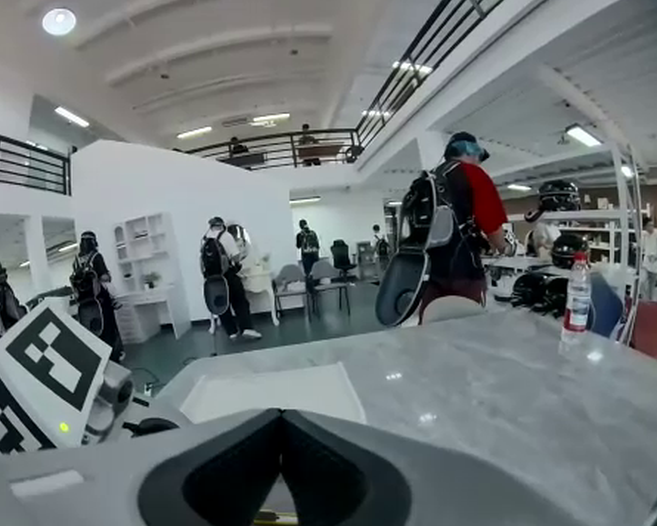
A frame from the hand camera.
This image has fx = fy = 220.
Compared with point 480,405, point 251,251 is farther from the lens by 271 cm.
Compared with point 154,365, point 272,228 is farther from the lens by 145 cm.
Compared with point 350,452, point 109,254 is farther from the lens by 244 cm.
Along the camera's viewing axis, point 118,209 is 254 cm out.
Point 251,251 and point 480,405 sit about 304 cm from each other.
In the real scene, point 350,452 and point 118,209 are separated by 415 cm, point to point.
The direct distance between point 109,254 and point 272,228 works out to 265 cm.
